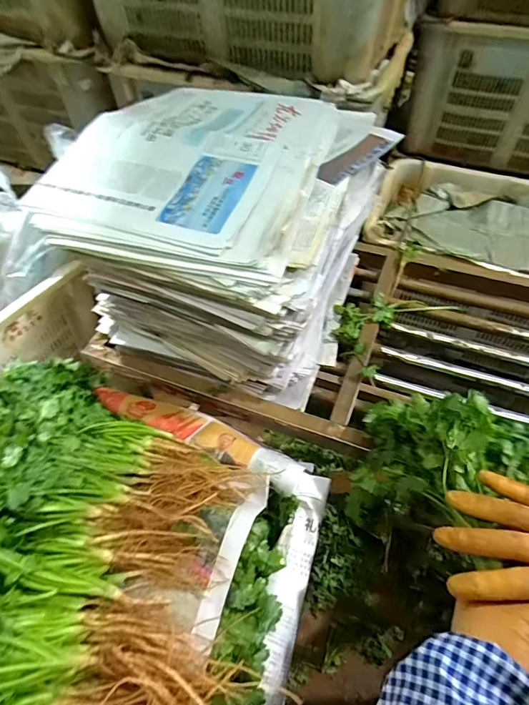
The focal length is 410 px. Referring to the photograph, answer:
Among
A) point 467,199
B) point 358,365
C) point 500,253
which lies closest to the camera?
point 358,365

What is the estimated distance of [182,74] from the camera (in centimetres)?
84.8

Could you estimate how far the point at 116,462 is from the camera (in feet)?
1.473

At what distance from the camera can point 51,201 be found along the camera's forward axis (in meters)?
0.494

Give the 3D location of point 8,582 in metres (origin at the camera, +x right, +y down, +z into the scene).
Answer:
(-0.227, 0.204, 0.363)

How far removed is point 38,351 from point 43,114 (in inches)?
27.48

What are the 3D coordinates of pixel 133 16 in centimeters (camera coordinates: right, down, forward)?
(-26.6, -68.3, 83.1)

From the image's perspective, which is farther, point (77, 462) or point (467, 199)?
point (467, 199)

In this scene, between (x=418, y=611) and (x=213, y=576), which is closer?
(x=213, y=576)

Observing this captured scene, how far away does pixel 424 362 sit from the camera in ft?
2.162

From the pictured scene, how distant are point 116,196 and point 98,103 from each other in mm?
749

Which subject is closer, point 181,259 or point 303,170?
point 181,259

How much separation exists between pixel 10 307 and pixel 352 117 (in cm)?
74.8

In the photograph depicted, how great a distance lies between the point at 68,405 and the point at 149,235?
23.1 cm

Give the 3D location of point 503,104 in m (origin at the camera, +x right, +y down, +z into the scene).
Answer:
(0.683, -0.710, 1.169)

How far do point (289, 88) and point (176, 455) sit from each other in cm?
68.8

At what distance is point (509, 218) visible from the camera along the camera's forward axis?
118.1cm

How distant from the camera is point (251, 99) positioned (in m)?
0.651

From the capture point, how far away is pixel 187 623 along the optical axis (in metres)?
0.366

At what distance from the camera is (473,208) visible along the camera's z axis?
1230 millimetres

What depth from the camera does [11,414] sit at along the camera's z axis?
0.489m

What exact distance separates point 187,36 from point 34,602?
0.956 metres

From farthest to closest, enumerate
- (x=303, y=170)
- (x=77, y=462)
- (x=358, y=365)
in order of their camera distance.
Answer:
(x=358, y=365) > (x=303, y=170) > (x=77, y=462)
